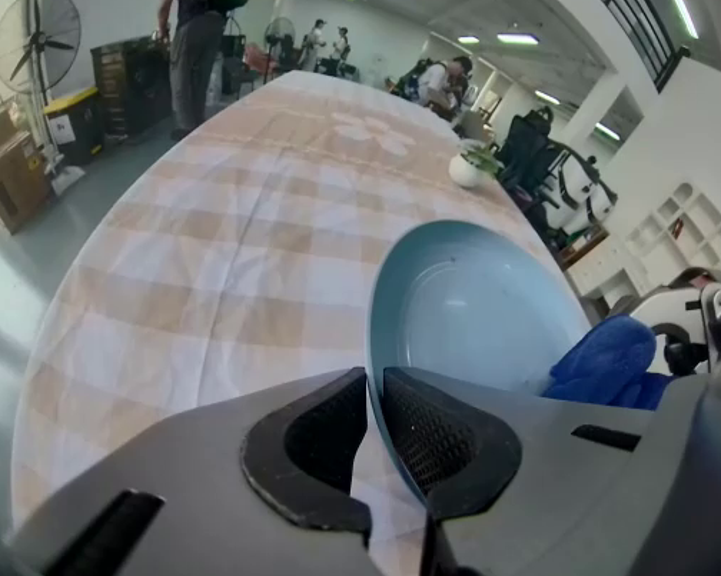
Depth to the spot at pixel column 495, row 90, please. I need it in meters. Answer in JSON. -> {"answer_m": 3.170}
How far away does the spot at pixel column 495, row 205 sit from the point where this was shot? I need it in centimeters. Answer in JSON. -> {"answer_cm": 33.9}
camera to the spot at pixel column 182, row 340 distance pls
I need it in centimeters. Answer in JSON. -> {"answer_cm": 10.7}
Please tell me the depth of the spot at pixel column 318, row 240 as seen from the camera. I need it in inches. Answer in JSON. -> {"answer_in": 6.8}
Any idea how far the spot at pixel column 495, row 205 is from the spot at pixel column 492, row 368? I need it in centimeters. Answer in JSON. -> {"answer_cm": 32.8}
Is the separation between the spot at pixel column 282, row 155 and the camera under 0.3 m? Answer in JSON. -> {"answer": true}
